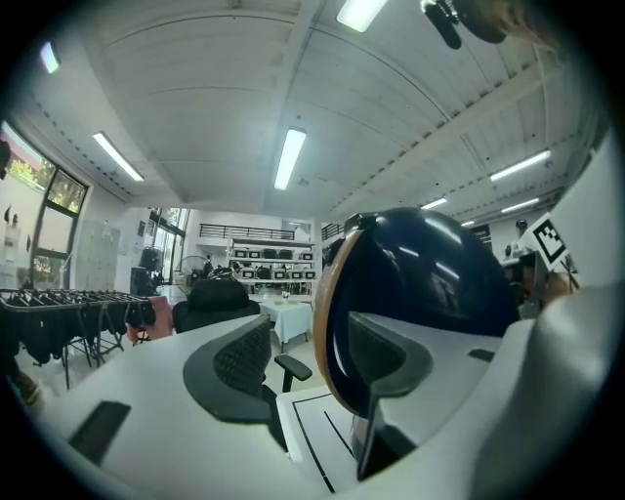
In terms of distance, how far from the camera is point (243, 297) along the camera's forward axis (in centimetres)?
82.0

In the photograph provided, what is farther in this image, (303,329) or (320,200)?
(320,200)

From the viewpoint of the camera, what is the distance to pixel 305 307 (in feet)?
7.406

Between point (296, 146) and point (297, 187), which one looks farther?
point (297, 187)

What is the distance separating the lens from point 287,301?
2.398 meters

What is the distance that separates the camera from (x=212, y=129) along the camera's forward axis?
1337 millimetres

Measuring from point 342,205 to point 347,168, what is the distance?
134.0 cm

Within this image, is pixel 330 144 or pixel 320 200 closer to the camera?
pixel 330 144

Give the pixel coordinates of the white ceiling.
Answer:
(215, 99)

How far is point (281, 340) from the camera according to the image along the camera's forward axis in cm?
176.7

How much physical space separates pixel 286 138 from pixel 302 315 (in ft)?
7.780

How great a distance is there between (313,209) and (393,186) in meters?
2.063

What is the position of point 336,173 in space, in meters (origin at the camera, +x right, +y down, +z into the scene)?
(0.449, -1.268, 2.431)

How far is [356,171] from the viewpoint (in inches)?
92.73

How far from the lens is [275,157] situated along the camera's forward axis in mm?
1996

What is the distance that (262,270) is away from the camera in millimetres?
2970

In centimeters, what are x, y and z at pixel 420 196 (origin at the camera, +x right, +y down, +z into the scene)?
(263.8, -116.5, 298.2)

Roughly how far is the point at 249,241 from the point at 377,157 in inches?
115.67
